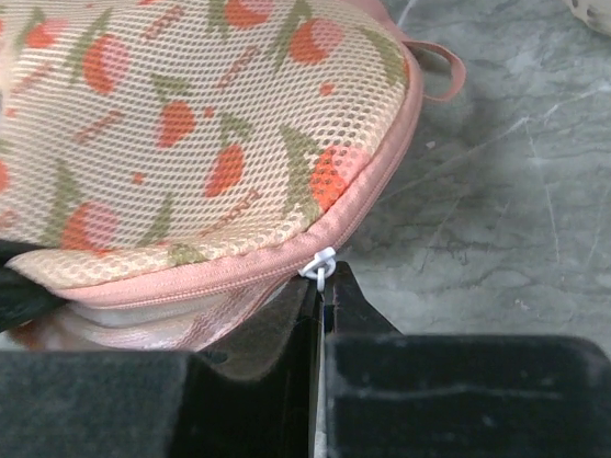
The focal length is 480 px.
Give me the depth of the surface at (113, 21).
217 millimetres

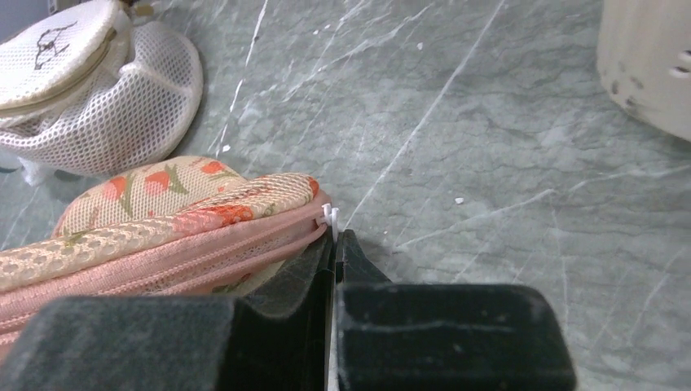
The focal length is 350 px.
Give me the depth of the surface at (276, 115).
282 millimetres

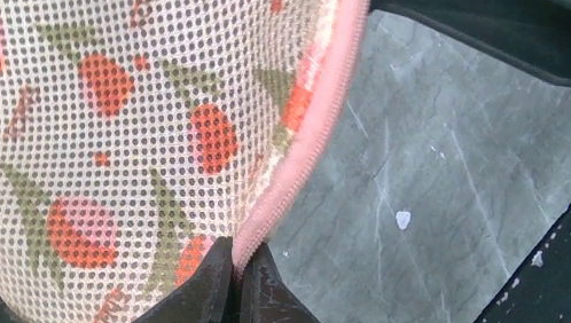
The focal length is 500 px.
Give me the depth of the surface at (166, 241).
154 millimetres

